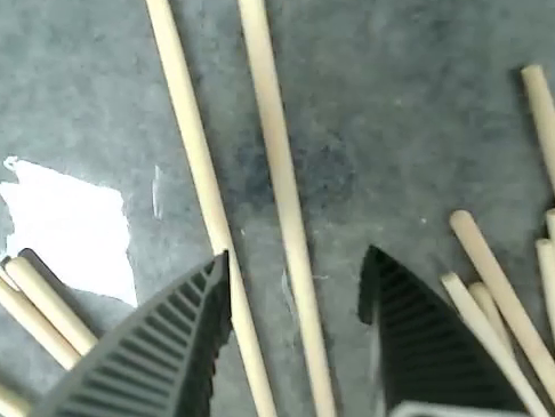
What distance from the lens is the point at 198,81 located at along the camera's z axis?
0.415 feet

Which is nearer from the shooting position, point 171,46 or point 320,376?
point 171,46

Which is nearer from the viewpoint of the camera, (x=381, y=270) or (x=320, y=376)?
(x=381, y=270)

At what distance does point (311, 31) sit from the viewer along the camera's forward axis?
123 millimetres

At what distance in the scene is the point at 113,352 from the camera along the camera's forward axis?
3.68 inches

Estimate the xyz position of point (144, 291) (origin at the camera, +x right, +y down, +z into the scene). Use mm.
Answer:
(-37, 23, 146)

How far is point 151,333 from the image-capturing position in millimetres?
99

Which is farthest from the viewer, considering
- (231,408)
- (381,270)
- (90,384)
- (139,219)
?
(231,408)

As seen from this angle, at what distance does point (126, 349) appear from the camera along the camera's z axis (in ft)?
0.310

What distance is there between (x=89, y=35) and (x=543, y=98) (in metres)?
0.113

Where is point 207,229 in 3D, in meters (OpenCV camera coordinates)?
(-0.019, 0.005, 0.137)

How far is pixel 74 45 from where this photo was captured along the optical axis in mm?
122

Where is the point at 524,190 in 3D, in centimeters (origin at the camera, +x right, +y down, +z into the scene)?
(6.7, -0.5, 14.0)

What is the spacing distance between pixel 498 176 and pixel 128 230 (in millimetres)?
100

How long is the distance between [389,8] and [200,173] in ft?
0.201

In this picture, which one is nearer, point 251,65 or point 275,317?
point 251,65

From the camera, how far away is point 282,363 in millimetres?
156

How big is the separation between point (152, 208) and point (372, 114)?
0.206 ft

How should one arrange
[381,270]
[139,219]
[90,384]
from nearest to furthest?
[90,384] < [381,270] < [139,219]

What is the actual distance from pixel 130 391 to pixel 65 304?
0.231ft

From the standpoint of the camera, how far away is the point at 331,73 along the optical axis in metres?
0.127

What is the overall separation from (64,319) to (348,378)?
0.085m

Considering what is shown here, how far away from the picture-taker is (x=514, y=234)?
0.145m
